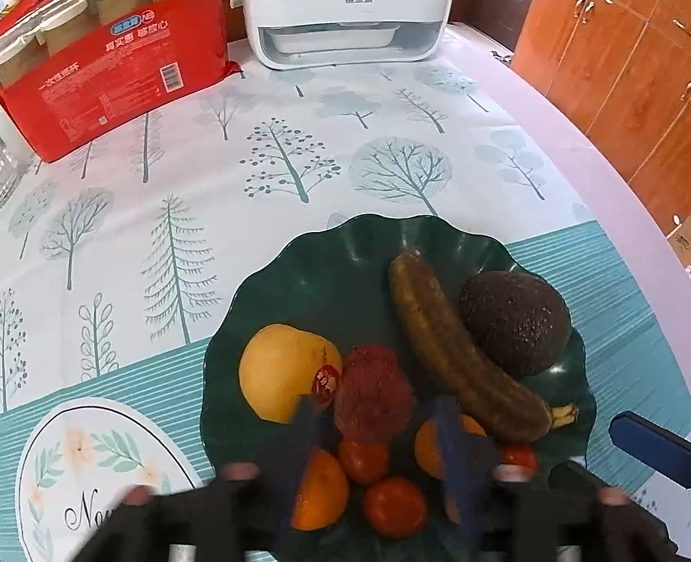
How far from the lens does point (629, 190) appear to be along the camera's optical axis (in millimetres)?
326

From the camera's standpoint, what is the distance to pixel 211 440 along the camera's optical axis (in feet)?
0.559

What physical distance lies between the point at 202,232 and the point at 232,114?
6.69 inches

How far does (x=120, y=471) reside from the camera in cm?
17.9

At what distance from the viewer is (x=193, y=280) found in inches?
9.86

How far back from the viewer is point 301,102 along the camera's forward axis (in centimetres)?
36.4

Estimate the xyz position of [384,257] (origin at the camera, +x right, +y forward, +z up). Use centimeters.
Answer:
(2.7, 24.2, 1.6)

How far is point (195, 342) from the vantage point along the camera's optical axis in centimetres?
22.7

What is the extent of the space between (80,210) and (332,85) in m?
0.315

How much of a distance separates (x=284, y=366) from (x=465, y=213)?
203 millimetres

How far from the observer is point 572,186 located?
316 millimetres

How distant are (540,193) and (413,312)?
214mm

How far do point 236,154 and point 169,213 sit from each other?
0.281 ft

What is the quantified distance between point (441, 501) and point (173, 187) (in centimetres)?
33.0

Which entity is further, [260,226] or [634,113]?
[634,113]

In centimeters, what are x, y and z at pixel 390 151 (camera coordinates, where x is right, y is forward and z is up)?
(4.0, 32.0, 12.3)

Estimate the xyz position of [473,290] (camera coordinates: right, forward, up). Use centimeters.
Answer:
(7.6, 20.2, -0.5)

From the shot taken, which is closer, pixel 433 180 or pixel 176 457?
pixel 176 457

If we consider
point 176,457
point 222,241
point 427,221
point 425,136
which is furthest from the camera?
point 425,136

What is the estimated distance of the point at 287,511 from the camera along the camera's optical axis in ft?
0.221

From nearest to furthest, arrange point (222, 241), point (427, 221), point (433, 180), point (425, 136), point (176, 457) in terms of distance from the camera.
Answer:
point (176, 457), point (427, 221), point (222, 241), point (433, 180), point (425, 136)

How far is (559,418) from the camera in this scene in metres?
0.173

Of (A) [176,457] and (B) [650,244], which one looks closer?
(A) [176,457]
